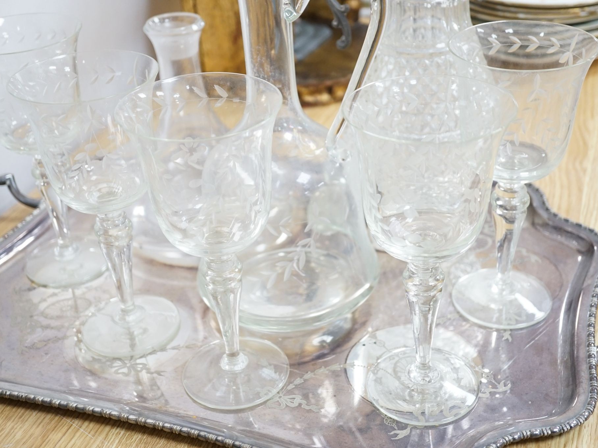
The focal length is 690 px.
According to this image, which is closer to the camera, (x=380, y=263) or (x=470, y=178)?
(x=470, y=178)

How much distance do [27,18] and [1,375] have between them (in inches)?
13.0

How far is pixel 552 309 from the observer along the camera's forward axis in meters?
0.59

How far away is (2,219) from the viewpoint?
0.78 m

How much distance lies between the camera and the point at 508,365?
0.53 m

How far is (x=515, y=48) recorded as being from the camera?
0.55m

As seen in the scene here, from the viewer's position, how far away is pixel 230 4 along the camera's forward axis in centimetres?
91

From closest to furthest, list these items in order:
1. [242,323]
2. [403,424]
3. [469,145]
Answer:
[469,145], [403,424], [242,323]

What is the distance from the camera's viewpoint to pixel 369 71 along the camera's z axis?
59cm

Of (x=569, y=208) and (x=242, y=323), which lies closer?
(x=242, y=323)

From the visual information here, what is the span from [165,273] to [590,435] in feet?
1.28

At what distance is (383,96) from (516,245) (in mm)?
210

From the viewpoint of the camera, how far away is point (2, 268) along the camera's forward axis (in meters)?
0.68

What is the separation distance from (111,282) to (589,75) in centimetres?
77

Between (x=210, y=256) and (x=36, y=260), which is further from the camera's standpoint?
(x=36, y=260)

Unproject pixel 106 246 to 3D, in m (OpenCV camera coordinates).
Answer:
(-0.16, 0.02, 0.56)

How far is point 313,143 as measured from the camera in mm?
606

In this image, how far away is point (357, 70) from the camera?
1.76 feet

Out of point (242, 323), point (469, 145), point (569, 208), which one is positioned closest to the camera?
point (469, 145)

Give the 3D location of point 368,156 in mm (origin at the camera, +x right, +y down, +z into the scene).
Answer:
(44, -43, 439)

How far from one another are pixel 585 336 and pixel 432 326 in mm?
135

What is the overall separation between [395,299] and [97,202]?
266 millimetres

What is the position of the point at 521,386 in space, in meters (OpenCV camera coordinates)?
(0.17, 0.12, 0.51)
